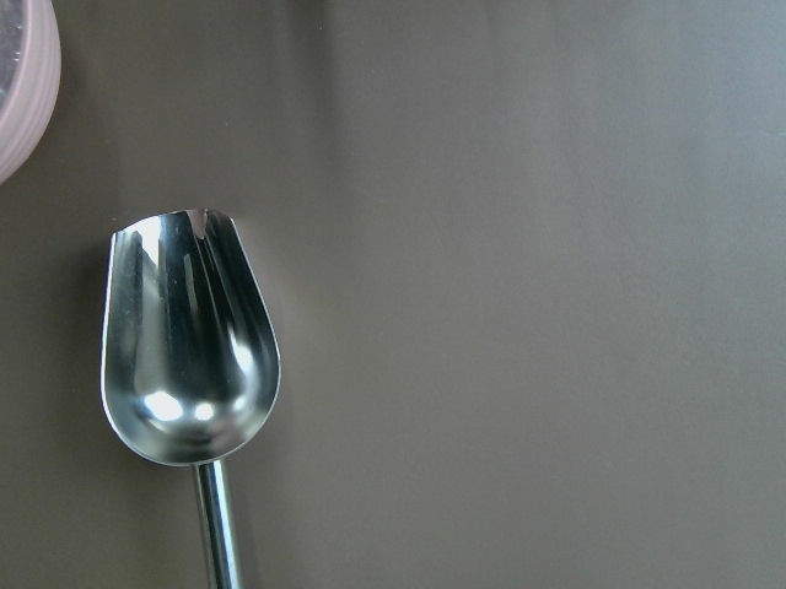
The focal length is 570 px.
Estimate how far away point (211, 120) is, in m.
0.346
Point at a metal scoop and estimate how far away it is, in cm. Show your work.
Position in the image: (189, 342)
Edges: (101, 396), (275, 401)
Apparent size = √((275 - 101)² + (401 - 396)²) = 174 px
Actual size ≈ 9.3 cm
Distance = focal length × actual size / apparent size = 570 × 9.3 / 174 = 30.5 cm
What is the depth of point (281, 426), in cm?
35.4
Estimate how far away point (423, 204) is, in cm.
35.8
